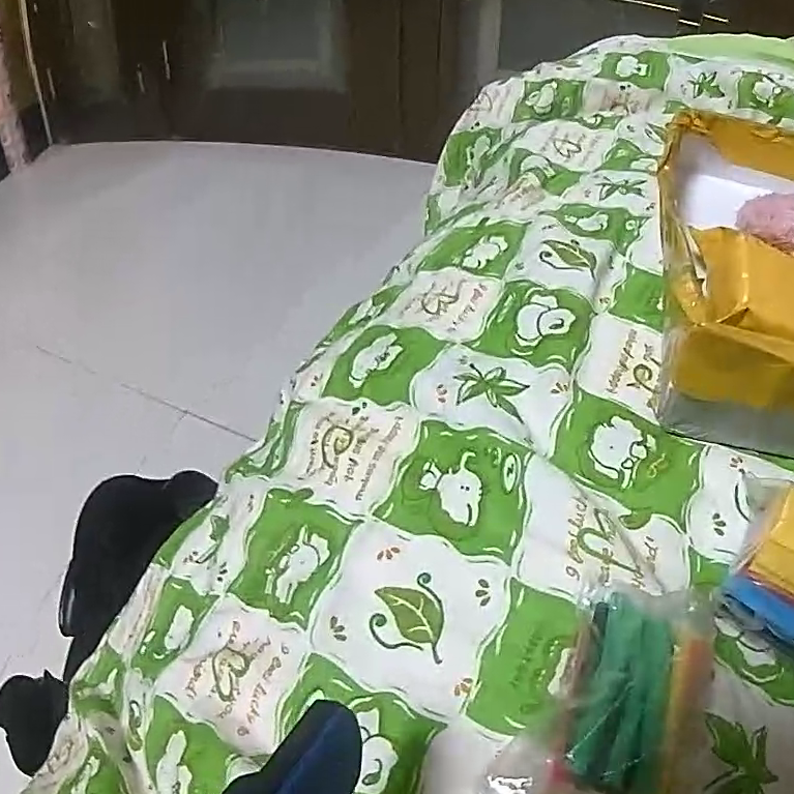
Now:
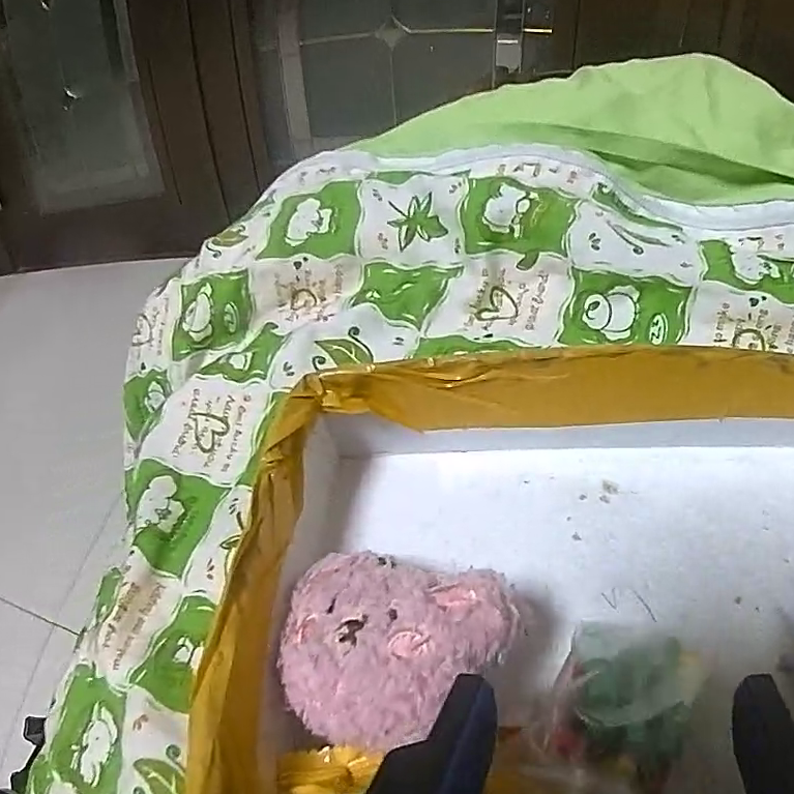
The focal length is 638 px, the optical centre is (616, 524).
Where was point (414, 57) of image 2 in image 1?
[604, 20]
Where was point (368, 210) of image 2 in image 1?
[673, 70]
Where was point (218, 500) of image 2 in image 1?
[580, 175]
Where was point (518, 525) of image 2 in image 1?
hidden
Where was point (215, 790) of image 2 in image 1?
[672, 201]
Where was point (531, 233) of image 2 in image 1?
[779, 106]
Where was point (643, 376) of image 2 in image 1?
out of view
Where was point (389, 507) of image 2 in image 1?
[709, 191]
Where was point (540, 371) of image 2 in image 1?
out of view
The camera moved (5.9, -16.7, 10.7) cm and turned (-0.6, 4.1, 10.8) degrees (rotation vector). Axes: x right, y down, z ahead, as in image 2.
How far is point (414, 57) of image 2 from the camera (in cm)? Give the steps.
In image 1: (604, 20)
Lens distortion: too large to triangulate
Estimated depth ≈ 75.1 cm
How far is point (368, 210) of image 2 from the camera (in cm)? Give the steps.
In image 1: (673, 70)
Lens distortion: too large to triangulate
Estimated depth ≈ 22.4 cm
